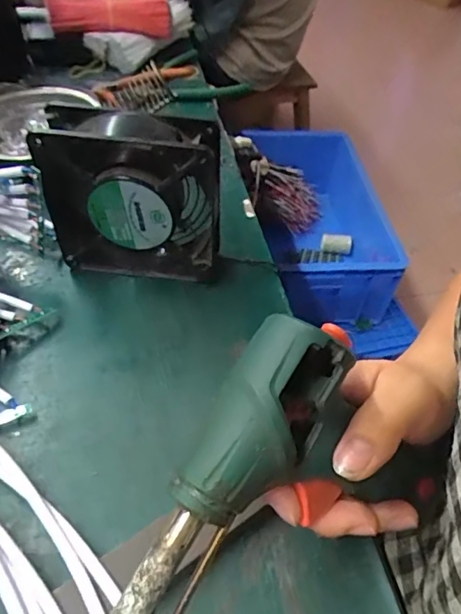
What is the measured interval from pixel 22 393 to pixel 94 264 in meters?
0.122

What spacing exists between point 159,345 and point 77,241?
0.360 feet

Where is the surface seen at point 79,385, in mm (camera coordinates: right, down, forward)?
(-100, 52, 331)

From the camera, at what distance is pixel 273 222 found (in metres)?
1.223

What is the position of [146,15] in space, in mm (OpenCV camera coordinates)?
(-105, -369, 643)

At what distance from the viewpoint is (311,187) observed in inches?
49.40

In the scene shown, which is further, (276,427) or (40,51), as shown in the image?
(40,51)

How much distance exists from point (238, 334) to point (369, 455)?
17.7 centimetres

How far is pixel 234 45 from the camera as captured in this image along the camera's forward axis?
1155 millimetres

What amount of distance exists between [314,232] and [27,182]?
1.003 metres

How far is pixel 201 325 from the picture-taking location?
1.212 feet

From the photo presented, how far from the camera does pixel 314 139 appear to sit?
122.4cm

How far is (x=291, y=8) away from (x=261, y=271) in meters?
0.949

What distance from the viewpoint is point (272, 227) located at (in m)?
1.225

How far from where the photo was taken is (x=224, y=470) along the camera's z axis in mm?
181

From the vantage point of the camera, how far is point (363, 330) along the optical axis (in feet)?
3.440

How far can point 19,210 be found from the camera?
1.198 feet

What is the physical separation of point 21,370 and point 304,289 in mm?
659

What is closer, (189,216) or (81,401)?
(81,401)

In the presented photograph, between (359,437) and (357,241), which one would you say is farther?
(357,241)

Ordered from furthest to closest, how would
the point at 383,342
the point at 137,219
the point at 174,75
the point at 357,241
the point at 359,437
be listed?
1. the point at 357,241
2. the point at 383,342
3. the point at 174,75
4. the point at 137,219
5. the point at 359,437

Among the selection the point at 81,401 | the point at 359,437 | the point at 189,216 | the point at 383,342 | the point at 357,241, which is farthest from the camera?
the point at 357,241

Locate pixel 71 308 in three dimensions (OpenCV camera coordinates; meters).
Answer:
(-0.121, 0.001, 0.385)
